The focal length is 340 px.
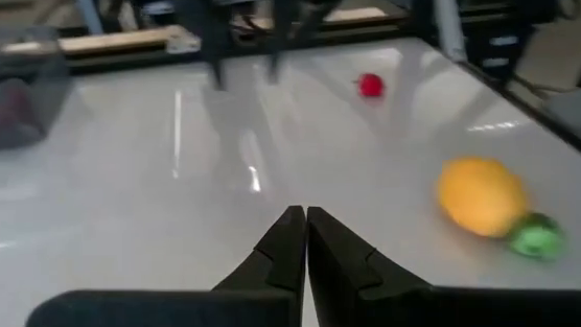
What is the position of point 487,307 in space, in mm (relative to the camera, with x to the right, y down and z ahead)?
(21, 15, 36)

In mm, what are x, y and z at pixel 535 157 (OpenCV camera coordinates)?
(256, -6, 361)

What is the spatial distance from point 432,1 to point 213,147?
448mm

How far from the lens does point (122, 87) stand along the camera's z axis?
48.4 cm

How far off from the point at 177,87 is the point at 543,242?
0.45 meters

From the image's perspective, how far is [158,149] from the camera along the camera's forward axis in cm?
37.5

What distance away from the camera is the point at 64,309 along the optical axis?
3.4 cm

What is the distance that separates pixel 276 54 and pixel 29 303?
0.884 feet

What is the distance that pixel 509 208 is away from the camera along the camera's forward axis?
0.824 ft

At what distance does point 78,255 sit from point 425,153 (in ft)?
1.13

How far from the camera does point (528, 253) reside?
26.2 cm

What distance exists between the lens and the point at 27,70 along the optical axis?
0.47 meters

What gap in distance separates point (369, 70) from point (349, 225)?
29.6cm

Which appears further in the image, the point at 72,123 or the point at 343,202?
the point at 72,123

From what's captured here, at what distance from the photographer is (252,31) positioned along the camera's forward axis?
57.2 centimetres

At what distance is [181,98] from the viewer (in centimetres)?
45.7

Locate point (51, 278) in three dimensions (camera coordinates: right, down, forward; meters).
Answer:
(-0.187, 0.090, 0.255)

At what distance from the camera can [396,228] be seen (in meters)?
0.29

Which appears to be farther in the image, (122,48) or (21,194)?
(122,48)

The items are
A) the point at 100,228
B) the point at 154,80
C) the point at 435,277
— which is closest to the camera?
the point at 435,277

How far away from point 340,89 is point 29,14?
3879 mm

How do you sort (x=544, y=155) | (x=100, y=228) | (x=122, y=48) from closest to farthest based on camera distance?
1. (x=100, y=228)
2. (x=544, y=155)
3. (x=122, y=48)

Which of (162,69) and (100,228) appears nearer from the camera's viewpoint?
(100,228)
